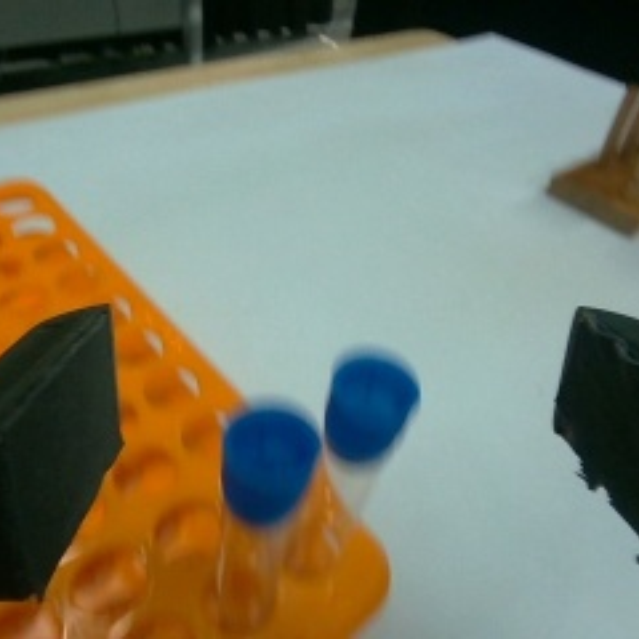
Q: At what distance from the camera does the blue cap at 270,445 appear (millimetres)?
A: 94
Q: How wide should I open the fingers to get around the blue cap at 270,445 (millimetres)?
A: 14
